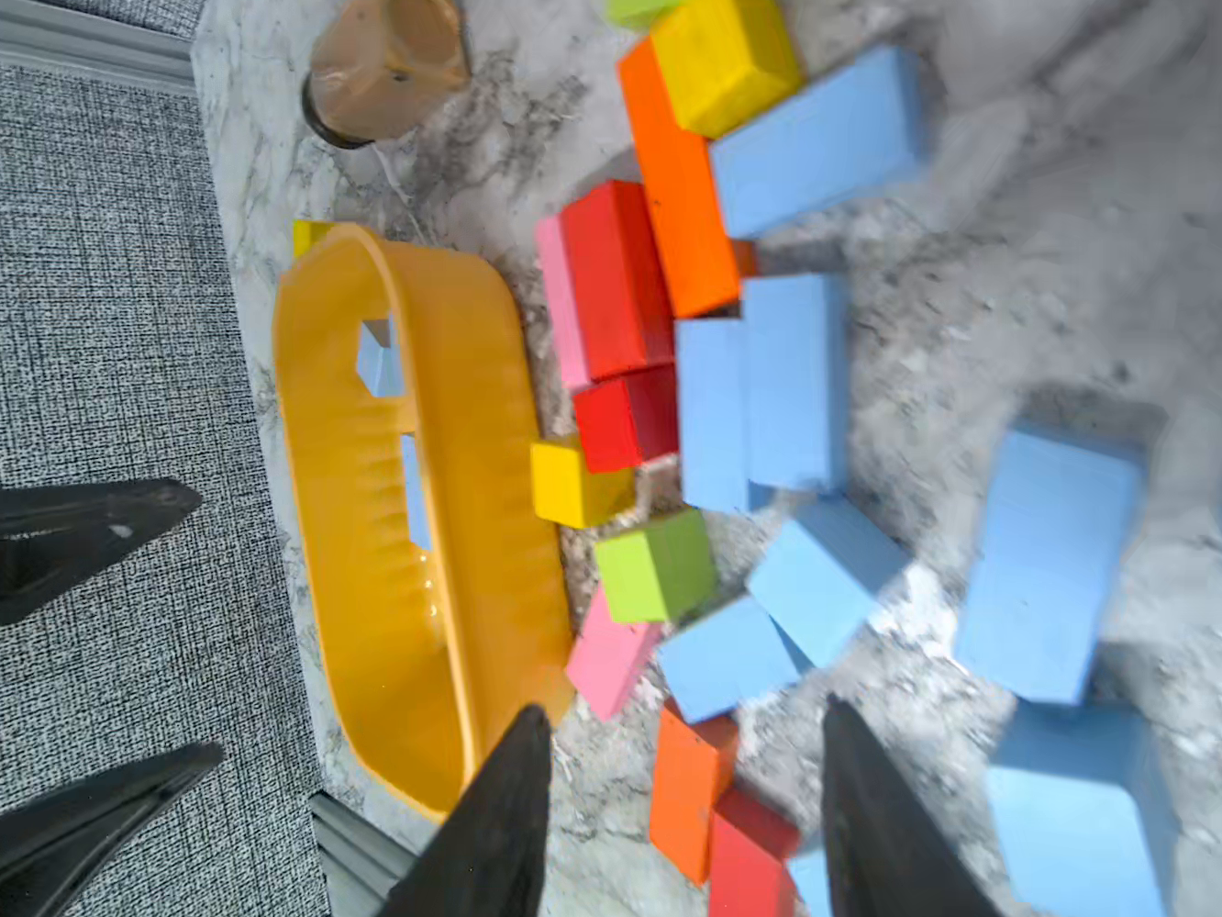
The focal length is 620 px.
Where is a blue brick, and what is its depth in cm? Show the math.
Pixel: (1078, 787)
Endpoints: (994, 818), (1178, 826)
Apparent size = √((1178 - 994)² + (826 - 818)²) = 184 px
Real size ≈ 4.0 cm
Depth = focal length × real size / apparent size = 620 × 4.0 / 184 = 13.5 cm
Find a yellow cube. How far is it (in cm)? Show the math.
Pixel: (723, 49)
Endpoints: (665, 83), (782, 17)
Apparent size = √((782 - 665)² + (83 - 17)²) = 134 px
Real size ≈ 3.9 cm
Depth = focal length × real size / apparent size = 620 × 3.9 / 134 = 18.0 cm
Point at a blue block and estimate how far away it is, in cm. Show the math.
Pixel: (839, 140)
Endpoints: (715, 183), (920, 101)
Apparent size = √((920 - 715)² + (183 - 101)²) = 221 px
Real size ≈ 6.3 cm
Depth = focal length × real size / apparent size = 620 × 6.3 / 221 = 17.7 cm
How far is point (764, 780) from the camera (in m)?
0.228
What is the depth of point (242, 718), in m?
0.633
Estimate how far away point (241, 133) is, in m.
0.561
